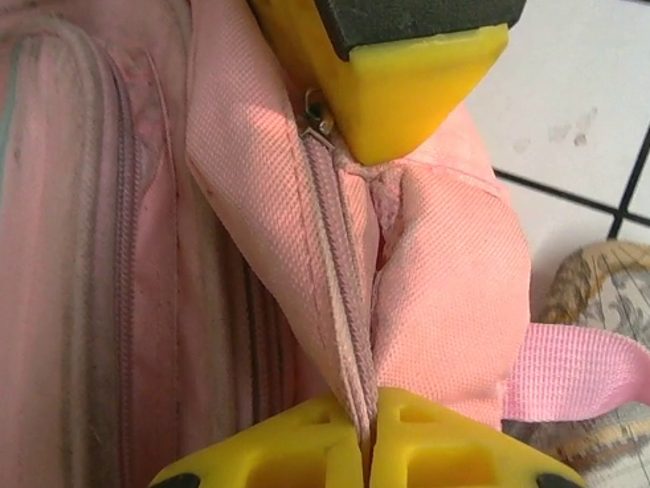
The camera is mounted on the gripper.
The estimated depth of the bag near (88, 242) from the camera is 11.8 cm.
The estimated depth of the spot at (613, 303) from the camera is 18.5 cm.
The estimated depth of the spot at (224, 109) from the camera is 9.1 cm.
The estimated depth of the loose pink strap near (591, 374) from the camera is 13.0 cm.
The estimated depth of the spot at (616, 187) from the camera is 22.2 cm.
